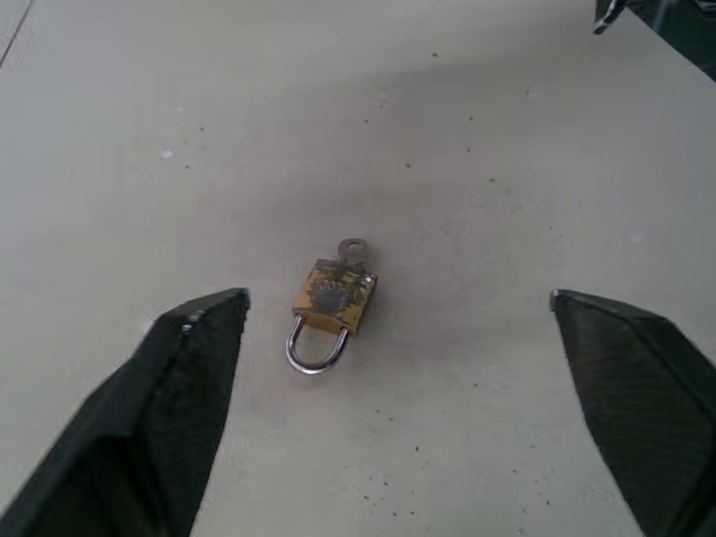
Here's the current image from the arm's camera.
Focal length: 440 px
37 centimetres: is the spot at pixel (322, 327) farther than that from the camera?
nope
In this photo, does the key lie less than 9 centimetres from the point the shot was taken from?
nope
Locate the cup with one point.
I can't see the cup here.
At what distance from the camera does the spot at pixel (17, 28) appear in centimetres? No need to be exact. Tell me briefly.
That's 27 centimetres.
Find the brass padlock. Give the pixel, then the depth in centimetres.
(333, 303), 14 centimetres
